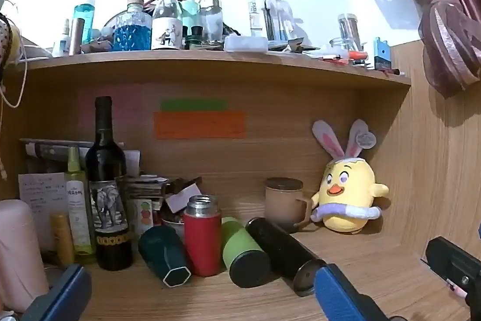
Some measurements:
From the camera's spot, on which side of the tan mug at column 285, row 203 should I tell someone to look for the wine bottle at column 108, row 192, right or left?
left
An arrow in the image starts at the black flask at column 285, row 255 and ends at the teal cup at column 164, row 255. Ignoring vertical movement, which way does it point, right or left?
left
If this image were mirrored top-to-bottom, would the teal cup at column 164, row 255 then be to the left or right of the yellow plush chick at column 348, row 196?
left
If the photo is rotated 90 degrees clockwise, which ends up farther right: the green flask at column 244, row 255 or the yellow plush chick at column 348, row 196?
the yellow plush chick
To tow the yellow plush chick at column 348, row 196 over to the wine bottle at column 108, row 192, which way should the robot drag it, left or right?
left
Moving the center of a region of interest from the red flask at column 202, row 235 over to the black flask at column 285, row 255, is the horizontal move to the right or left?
right
